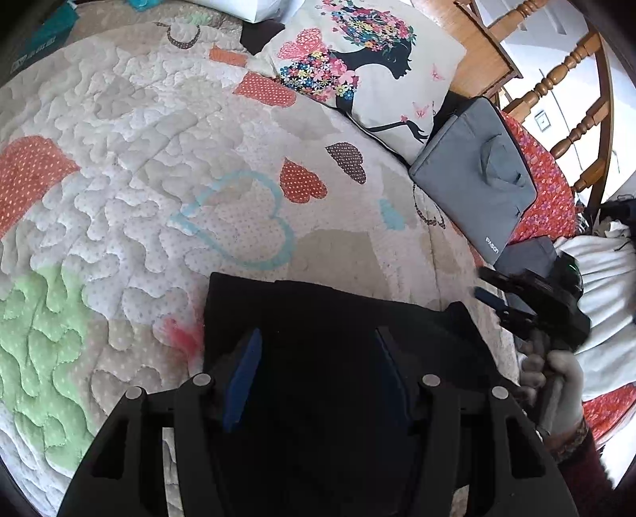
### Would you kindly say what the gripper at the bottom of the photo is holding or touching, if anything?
The gripper's jaws are over a piece of black fabric and appear to be touching it.

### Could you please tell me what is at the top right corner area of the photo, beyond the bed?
It is a wooden railing or frame with turned spindles.

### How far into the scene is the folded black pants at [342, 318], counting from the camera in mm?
176

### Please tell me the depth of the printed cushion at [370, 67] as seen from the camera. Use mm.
316

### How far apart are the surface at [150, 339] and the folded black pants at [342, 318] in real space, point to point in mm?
129

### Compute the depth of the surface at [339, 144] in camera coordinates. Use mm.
337

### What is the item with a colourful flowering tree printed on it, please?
A cushion

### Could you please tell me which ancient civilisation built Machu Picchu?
Machu Picchu was built by the Inca civilisation.

